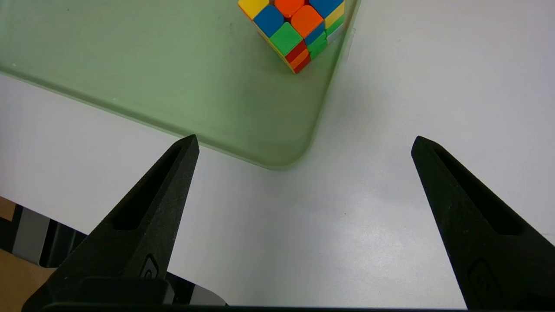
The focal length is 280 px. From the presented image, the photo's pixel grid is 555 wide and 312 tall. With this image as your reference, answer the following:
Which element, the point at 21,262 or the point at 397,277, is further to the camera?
the point at 21,262

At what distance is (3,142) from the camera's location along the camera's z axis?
32.4cm

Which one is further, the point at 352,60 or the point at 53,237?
the point at 53,237

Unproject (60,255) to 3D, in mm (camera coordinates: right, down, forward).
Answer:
(-362, 161, 459)

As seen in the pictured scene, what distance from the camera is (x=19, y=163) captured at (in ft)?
1.055

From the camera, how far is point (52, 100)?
1.010ft

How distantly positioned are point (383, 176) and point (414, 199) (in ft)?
0.108

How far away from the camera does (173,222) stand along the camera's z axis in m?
0.093

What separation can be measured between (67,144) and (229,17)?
0.224 m

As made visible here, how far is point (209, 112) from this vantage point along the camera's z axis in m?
0.272

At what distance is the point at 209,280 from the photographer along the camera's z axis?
286 millimetres

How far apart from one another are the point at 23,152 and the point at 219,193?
243 mm

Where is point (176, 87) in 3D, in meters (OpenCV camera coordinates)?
(-0.102, -0.070, 0.277)

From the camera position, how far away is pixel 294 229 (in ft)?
0.871

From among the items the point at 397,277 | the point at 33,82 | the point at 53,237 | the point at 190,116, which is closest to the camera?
the point at 397,277

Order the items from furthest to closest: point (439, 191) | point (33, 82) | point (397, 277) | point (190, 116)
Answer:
point (33, 82)
point (190, 116)
point (397, 277)
point (439, 191)

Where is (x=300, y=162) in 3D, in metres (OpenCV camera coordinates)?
(0.019, 0.004, 0.261)

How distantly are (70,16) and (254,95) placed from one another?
0.220 m

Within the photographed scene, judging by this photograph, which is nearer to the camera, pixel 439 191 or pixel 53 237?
pixel 439 191

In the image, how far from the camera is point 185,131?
0.278 metres

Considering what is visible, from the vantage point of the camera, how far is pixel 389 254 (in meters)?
0.250

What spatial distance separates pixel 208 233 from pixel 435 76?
254 millimetres

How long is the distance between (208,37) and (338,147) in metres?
0.161
